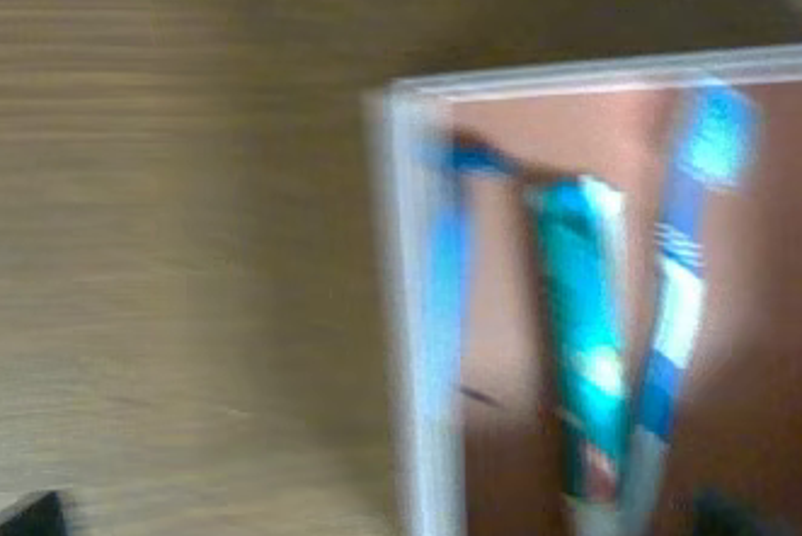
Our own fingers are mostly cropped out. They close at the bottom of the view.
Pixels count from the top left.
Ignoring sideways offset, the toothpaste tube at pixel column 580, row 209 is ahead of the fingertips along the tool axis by 21.0 cm.
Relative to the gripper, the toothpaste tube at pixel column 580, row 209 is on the right.
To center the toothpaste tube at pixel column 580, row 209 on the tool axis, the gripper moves 7.6 cm to the right and 4.7 cm down.
